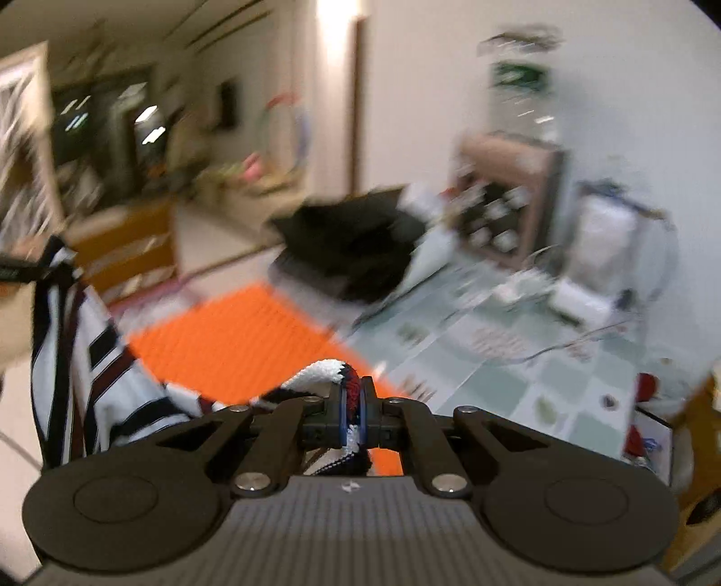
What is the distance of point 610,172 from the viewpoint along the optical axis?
634 mm

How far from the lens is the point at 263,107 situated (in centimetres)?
300.4

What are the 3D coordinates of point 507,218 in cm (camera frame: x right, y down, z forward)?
(40.7, -22.9, 80.4)

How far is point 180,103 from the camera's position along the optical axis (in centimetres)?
365.6

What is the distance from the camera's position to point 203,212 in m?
3.56

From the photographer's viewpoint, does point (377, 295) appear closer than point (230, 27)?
Yes

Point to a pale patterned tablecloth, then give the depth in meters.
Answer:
(518, 361), 0.563 meters

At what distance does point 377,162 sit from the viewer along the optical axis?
4.412 ft

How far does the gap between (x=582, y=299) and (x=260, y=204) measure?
2.97m

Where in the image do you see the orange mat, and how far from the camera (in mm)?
(235, 329), 611 mm

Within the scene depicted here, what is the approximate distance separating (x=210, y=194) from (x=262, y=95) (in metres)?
1.46

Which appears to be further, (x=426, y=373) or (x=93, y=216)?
(x=93, y=216)

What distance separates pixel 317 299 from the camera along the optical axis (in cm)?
65.9

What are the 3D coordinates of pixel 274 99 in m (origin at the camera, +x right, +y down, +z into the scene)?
(-0.792, -2.060, 2.854)

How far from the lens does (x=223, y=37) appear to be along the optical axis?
297.6 centimetres

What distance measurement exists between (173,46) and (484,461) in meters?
5.41

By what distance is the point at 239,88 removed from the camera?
315.8 cm

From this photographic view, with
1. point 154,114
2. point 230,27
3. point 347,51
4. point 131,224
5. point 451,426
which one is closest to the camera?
point 451,426

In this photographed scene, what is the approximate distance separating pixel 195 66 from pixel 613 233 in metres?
5.22
